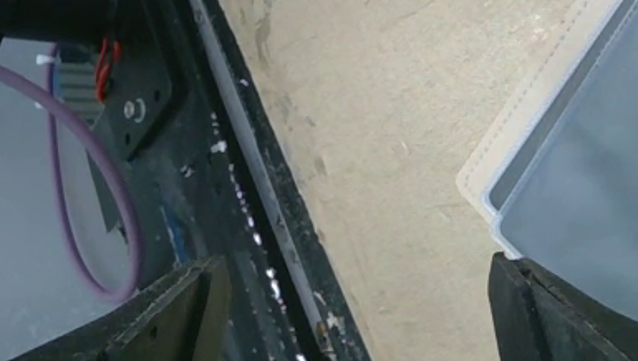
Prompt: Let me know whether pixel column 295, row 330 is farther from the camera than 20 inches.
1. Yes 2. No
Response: 2.

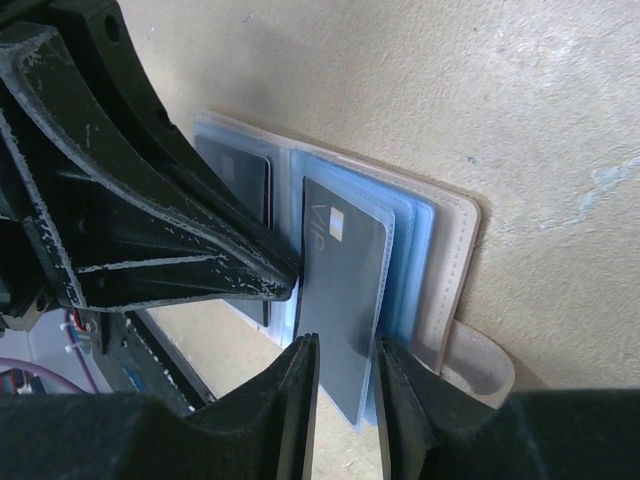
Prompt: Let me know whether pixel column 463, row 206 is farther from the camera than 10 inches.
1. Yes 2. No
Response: 2.

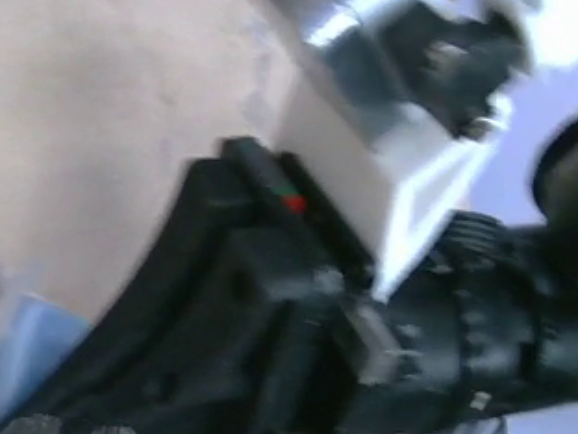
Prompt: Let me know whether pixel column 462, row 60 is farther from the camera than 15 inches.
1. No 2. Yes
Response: 1.

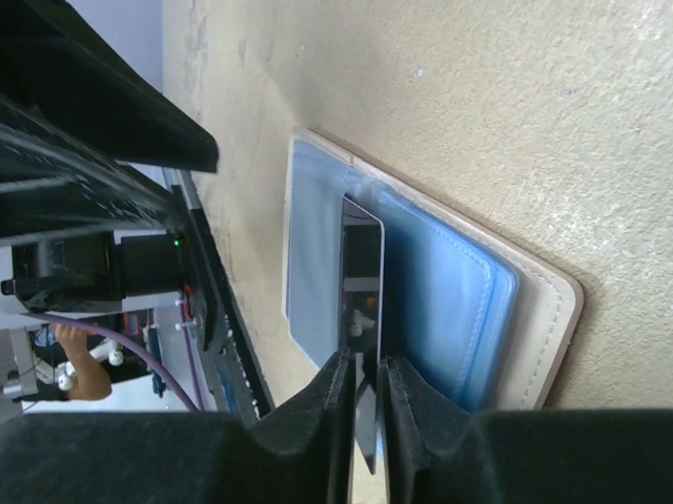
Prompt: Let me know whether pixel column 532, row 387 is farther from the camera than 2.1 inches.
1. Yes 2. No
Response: 1.

